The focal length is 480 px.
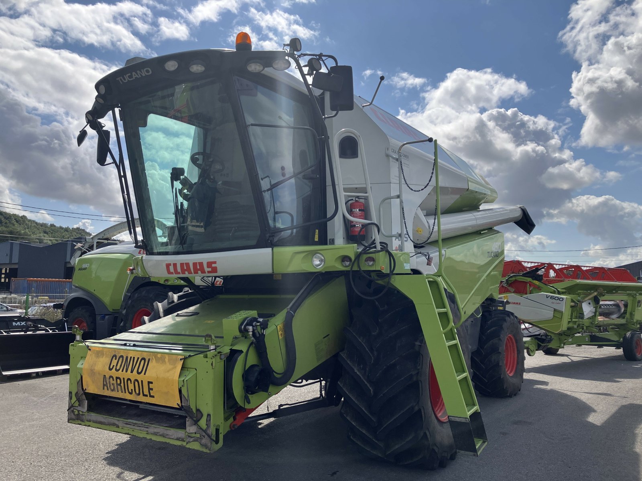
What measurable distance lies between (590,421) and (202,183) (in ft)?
16.7

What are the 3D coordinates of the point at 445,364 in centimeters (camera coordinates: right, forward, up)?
(96, 373, -96)

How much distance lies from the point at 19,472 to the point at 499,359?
5.40m

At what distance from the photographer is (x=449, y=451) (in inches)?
159

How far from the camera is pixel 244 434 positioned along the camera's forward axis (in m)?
4.95

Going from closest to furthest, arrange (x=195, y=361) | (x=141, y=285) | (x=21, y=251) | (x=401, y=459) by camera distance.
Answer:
(x=195, y=361) < (x=401, y=459) < (x=141, y=285) < (x=21, y=251)

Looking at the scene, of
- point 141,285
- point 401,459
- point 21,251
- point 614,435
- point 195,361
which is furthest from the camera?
point 21,251

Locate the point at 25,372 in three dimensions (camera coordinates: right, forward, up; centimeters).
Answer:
(-459, 752, -205)

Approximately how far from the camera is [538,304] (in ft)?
31.3

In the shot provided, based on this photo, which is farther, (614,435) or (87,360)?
(614,435)

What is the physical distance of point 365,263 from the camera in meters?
4.00

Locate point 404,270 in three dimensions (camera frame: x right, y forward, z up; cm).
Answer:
(70, 408, -26)

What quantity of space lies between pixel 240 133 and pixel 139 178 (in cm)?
124

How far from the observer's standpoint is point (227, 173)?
4.12 metres

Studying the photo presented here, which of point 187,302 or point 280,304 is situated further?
point 187,302

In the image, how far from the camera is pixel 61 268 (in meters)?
39.0

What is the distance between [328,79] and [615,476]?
155 inches

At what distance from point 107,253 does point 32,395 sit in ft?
12.7

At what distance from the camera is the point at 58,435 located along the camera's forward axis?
4.88 m

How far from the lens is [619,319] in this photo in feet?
36.4

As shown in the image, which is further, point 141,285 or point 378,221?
point 141,285

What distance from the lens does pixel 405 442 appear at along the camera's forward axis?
3.75 metres

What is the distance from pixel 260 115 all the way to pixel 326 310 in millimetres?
1753
